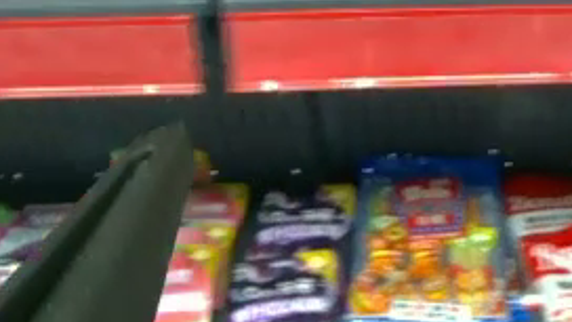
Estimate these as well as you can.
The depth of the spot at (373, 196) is 75.3 centimetres.
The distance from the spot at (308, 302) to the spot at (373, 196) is 13.9 centimetres.
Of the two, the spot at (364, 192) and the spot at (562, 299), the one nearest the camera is the spot at (562, 299).
